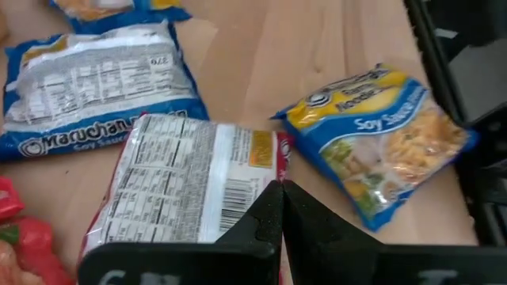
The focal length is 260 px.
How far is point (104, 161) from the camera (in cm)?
18.6
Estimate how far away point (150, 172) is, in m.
0.163
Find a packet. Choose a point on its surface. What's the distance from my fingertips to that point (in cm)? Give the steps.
Where the fingertips would meet: at (279, 190), depth ≈ 11.0 cm
Packet: at (379, 138), depth ≈ 18.4 cm
Ahead = object depth - fingertip depth = 18.4 - 11.0 = 7.4 cm
Right of the fingertips ≈ 7.9 cm
Down from the fingertips ≈ -2.4 cm
Straight-line distance = √(ahead² + right² + down²) = √(7.4² + 7.9² + (-2.4)²) = 11.1 cm
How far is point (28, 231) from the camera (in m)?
0.133
